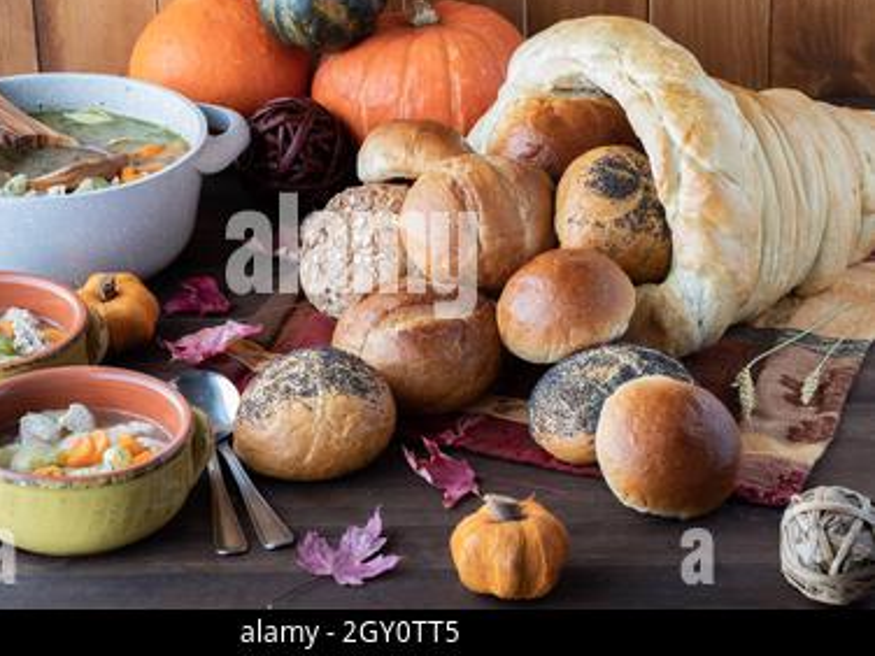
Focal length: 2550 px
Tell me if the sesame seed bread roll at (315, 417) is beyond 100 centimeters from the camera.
Yes

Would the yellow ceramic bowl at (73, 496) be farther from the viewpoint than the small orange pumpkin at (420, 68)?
No

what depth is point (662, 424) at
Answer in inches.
It's 54.7 inches away.

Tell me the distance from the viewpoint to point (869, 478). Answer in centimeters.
Estimated at 143.5 centimeters.

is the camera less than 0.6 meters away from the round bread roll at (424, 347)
No

